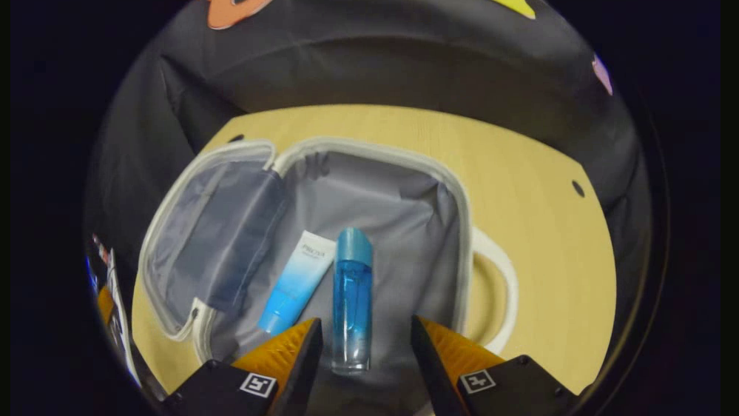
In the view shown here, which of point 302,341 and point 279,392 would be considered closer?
point 279,392

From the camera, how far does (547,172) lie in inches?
15.80

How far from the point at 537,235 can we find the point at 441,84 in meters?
0.420

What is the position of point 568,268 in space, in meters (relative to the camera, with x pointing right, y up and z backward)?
(0.303, -0.086, -0.265)

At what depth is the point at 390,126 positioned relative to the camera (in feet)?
1.624

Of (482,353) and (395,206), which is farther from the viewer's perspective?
(395,206)

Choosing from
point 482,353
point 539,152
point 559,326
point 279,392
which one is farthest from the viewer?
point 539,152

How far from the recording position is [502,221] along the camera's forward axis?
0.322 m

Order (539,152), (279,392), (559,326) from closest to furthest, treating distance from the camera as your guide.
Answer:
(279,392) < (559,326) < (539,152)

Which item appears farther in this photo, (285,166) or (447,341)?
(285,166)

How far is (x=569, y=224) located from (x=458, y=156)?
0.248m

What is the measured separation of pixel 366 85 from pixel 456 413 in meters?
0.642

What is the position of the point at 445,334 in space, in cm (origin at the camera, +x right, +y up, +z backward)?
(4.1, -7.3, -10.6)

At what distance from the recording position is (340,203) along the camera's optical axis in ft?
0.968

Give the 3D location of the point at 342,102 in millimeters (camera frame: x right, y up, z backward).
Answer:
(-68, 318, -586)

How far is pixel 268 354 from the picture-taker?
0.086m

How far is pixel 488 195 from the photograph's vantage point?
1.174ft

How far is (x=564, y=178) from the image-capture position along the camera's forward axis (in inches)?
15.41

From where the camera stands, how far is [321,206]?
0.295 m

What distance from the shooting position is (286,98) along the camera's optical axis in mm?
575

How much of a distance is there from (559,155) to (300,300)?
2.060 feet

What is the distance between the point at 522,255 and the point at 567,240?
113mm

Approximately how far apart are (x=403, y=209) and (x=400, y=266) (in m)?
0.077
